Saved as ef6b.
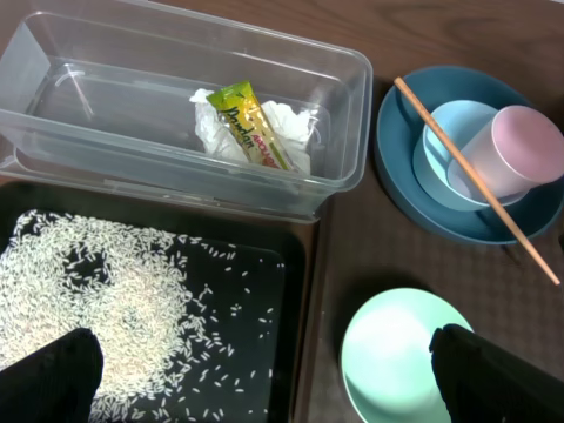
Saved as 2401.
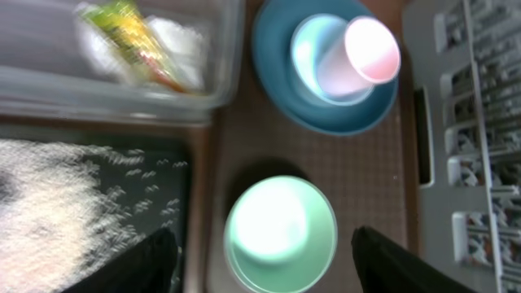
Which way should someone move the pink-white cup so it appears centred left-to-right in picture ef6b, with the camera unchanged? left
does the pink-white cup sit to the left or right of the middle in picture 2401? right
